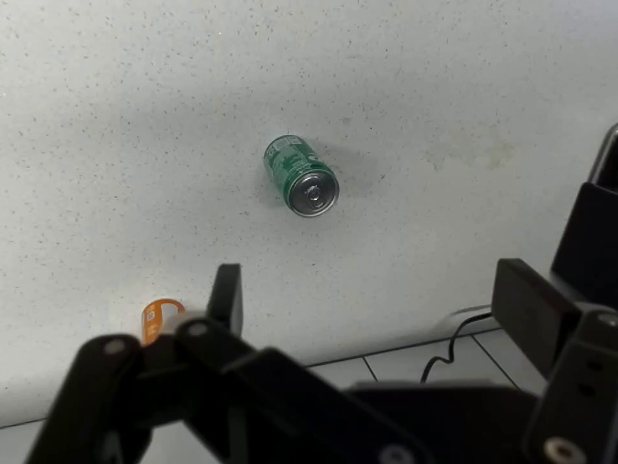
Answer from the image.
> I'd like the distance from the camera to the point at 550,103.
A: 63.8 cm B: 96.9 cm
A
> Can you estimate how far the point at 550,103 is from the can at 300,174?
A: 73.3 cm B: 38.9 cm
B
> How far is the can at 300,174 from me, looking through this camera?
A: 109.5 cm B: 70.7 cm C: 45.7 cm
C
> distance from camera to the point at 73,104?
A: 45.0 cm B: 21.7 cm C: 31.2 cm
A
> Is the point at 299,107 nearer to the camera than the point at 42,109, or the other way round?
A: the point at 42,109 B: the point at 299,107
A
> What's the depth of the point at 11,417 in this frame?
A: 61.6 cm B: 127.1 cm
A
> Work out how far the point at 537,291 is from the camera's viewpoint.
A: 55.4 cm B: 110.7 cm C: 27.8 cm D: 13.9 cm
D
